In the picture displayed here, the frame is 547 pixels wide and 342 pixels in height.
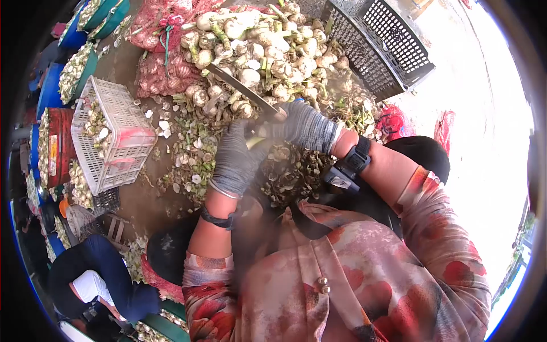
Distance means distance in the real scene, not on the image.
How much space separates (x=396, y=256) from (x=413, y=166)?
15.0 cm

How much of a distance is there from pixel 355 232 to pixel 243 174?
0.194 m

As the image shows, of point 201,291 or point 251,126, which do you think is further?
point 251,126

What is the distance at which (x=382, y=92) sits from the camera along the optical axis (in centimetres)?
52.0

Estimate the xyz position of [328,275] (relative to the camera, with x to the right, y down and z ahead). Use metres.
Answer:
(0.065, 0.122, 0.179)

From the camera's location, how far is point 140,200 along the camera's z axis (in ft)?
2.452

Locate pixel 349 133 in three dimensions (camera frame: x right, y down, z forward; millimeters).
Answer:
(115, -63, 250)

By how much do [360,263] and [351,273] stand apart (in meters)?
0.015

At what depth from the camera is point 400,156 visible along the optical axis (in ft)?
0.748

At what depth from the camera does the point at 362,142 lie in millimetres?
244

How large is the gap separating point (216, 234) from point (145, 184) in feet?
2.412

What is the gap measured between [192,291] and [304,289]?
7.91 inches

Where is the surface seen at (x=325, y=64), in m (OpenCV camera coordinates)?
(0.179, -0.389, 0.512)

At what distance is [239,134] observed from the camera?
28.7 cm

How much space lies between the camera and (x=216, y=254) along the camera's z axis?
27.1 cm

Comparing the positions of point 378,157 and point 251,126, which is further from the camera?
point 251,126

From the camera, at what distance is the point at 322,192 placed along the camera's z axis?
702mm

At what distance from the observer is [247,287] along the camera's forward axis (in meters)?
0.215

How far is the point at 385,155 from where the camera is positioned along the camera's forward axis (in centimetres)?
23.4

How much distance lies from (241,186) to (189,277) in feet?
0.636
